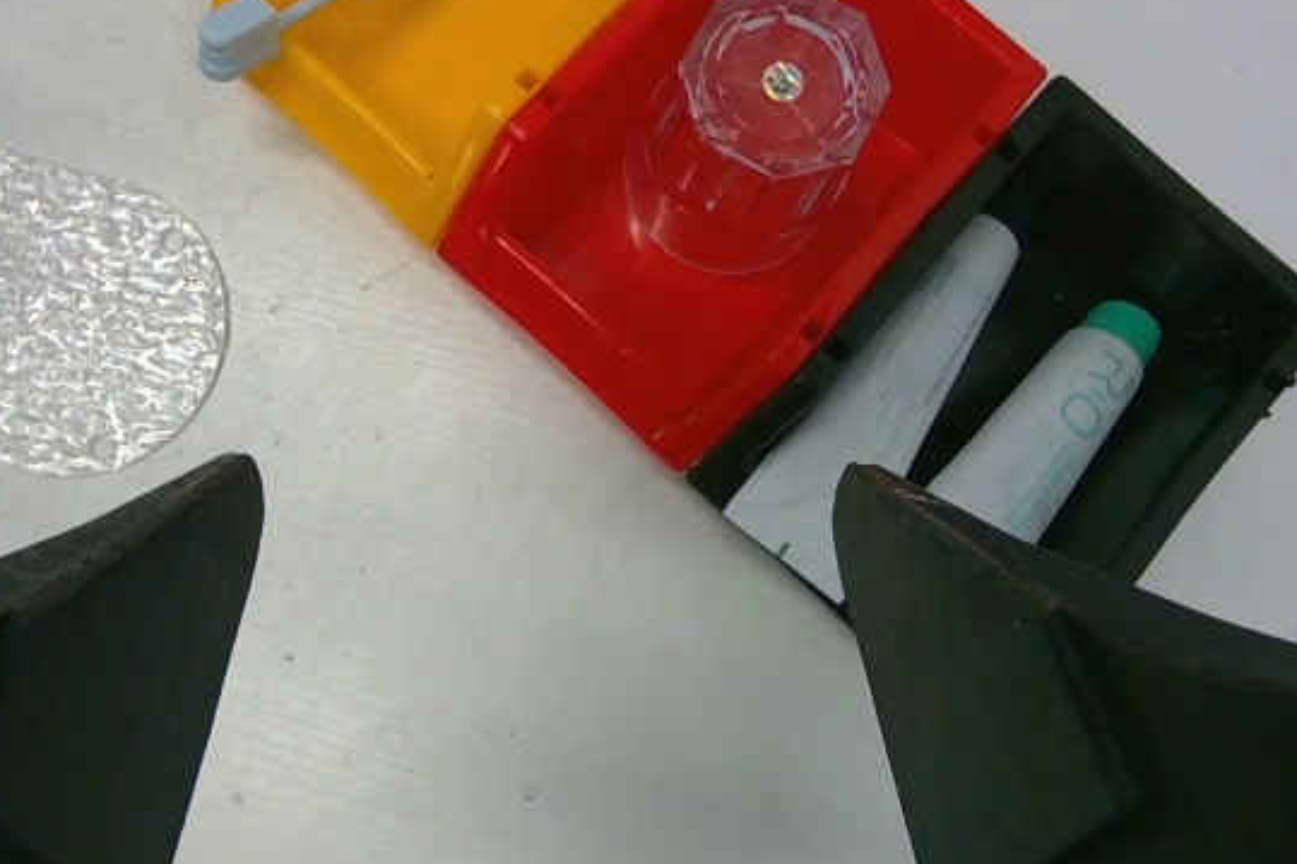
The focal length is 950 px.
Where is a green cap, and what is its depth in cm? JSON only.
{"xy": [1124, 326], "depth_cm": 34.9}
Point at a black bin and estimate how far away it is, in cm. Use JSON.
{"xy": [1218, 309], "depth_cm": 33.1}
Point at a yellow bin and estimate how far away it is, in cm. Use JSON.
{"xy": [340, 128], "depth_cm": 34.6}
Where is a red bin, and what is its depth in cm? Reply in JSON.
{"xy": [581, 321], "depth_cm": 32.9}
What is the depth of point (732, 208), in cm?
32.7
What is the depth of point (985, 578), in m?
0.097
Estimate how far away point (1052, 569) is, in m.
0.098
